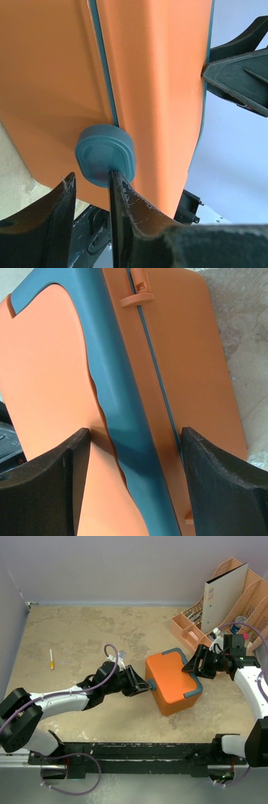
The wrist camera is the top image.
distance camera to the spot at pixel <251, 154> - 26 inches
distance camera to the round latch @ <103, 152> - 6 inches
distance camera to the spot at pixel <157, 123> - 6 inches
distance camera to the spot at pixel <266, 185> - 26 inches
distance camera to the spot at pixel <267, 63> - 9 inches
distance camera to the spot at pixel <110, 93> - 5 inches
